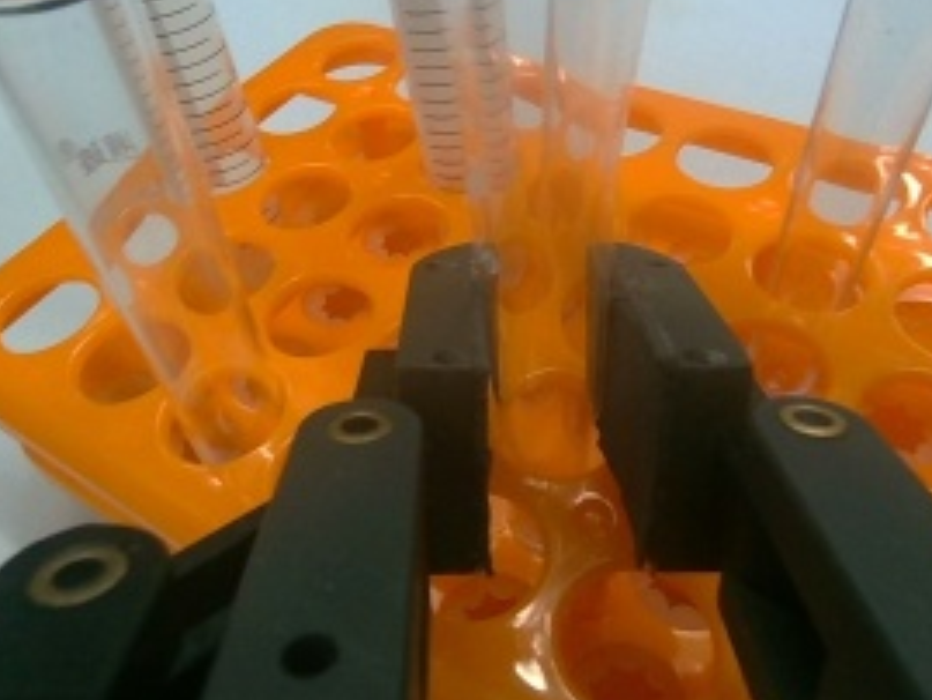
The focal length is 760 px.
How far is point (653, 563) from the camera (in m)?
0.081
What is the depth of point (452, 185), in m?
0.145
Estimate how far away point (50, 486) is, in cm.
16.5
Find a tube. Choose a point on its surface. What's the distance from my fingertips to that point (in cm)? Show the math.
Where the fingertips would meet: at (547, 362), depth ~ 11.2 cm
Tube: at (161, 275), depth ~ 8.7 cm
Ahead = object depth - fingertip depth = 8.7 - 11.2 = -2.5 cm
Right of the fingertips ~ -4.7 cm
Down from the fingertips ~ -1.1 cm
Distance = sqrt(ahead**2 + right**2 + down**2) = sqrt((-2.5)**2 + (-4.7)**2 + (-1.1)**2) = 5.4 cm
